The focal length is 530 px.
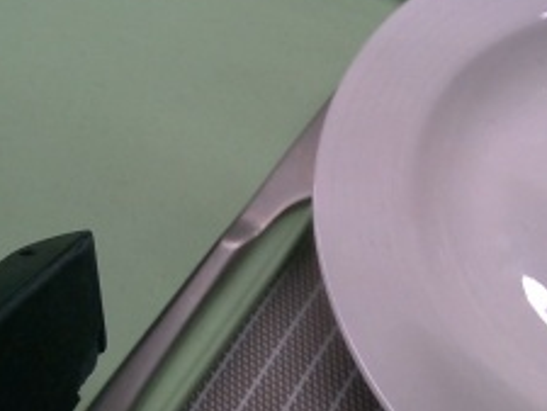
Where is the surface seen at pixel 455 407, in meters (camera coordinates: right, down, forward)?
(0.047, 0.052, 0.132)

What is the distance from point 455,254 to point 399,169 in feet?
0.11

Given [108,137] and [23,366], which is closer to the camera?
[23,366]

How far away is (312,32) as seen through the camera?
23.2 cm

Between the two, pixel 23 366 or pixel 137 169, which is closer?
pixel 23 366

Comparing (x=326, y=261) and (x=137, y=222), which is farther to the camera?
(x=137, y=222)

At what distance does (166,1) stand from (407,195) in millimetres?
160

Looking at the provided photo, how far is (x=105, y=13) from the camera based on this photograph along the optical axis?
10.13 inches

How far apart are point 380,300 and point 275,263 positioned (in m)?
0.05

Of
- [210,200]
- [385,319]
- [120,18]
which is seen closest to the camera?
[385,319]

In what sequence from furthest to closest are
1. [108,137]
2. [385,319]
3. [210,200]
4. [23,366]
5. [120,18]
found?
[120,18], [108,137], [210,200], [385,319], [23,366]

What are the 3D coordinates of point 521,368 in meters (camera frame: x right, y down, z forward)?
(0.073, 0.048, 0.149)

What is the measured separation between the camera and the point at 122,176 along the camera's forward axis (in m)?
0.21

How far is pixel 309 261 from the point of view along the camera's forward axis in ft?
0.60

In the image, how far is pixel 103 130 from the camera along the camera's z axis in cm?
22.7

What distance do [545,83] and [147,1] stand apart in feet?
0.60

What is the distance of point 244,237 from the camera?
19.3 centimetres

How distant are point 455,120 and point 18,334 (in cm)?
15.3

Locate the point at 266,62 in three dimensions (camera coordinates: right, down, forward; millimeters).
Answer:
(-3, -62, 229)

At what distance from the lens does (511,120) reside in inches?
7.32

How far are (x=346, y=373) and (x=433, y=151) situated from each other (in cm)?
7.8

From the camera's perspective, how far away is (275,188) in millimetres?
198

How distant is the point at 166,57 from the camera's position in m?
0.24
